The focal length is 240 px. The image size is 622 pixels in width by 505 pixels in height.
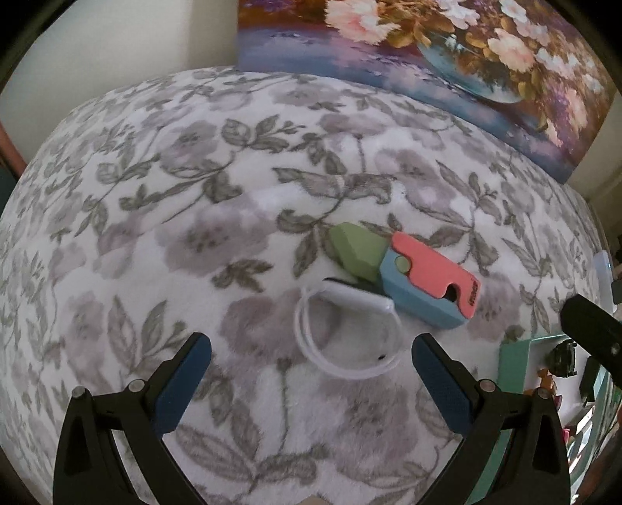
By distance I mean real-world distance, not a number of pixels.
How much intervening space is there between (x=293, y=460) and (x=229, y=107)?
0.30 m

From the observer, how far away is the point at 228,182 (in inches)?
6.42

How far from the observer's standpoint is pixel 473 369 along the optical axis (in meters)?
0.13

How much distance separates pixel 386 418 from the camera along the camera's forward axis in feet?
0.38

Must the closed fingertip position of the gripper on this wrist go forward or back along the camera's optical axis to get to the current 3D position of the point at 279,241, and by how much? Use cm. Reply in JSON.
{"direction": "forward", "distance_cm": 1.9}

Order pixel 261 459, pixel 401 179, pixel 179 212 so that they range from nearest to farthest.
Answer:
pixel 261 459
pixel 179 212
pixel 401 179

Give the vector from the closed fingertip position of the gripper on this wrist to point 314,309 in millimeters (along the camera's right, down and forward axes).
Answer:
(3, -10, 5)

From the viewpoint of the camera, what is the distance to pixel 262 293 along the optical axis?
0.450 feet

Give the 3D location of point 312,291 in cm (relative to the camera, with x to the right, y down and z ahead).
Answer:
(0.1, 1.2, 11.3)

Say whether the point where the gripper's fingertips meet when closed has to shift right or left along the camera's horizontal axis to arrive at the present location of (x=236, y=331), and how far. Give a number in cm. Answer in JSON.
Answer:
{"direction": "left", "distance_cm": 4.2}

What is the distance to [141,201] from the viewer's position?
0.15 metres

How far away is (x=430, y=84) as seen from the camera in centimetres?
21.1

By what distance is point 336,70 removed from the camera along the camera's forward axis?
22.6 centimetres

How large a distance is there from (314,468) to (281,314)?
9.7cm

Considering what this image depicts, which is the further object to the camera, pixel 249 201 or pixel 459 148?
pixel 459 148

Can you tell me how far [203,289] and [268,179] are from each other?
91mm

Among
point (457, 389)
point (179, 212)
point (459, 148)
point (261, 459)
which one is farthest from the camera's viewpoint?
point (459, 148)

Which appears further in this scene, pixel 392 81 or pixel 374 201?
pixel 392 81

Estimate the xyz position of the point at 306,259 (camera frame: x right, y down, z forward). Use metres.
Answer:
(-0.002, -0.005, 0.146)

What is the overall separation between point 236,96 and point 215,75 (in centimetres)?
9.1

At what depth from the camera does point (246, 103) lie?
20.4 centimetres

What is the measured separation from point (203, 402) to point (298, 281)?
94mm

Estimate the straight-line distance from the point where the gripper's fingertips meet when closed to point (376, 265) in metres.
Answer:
0.05

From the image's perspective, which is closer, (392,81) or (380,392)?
(380,392)

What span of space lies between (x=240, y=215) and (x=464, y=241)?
169mm

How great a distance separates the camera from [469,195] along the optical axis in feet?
0.58

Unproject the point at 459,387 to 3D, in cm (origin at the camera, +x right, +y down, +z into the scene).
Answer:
(5.2, 4.2, 6.3)
